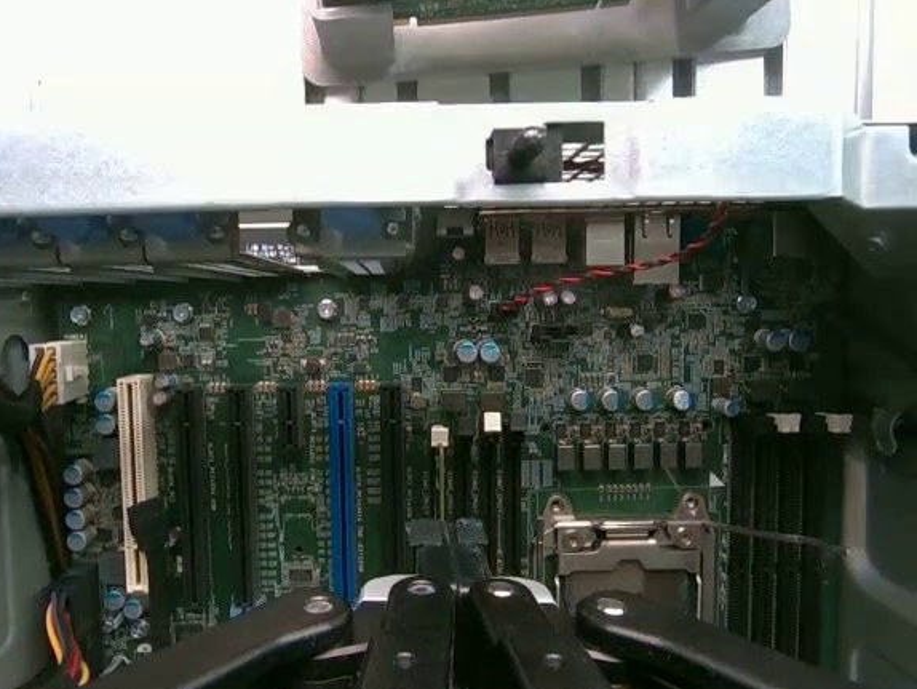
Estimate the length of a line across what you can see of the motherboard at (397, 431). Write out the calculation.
Physical size ~ 31.3 cm
Endpoints: (66, 451), (822, 407)
Apparent size = sqrt((822 - 66)**2 + (451 - 407)**2) = 757 px
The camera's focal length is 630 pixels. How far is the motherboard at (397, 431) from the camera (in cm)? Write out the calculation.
Distance = focal length * physical size / apparent size = 630 * 31.3 / 757 = 26.0 cm
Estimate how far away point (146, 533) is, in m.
0.239
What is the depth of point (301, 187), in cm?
10.5
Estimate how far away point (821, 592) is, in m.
0.263
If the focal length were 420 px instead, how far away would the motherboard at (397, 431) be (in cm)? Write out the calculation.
Distance = focal length * physical size / apparent size = 420 * 31.3 / 757 = 17.4 cm
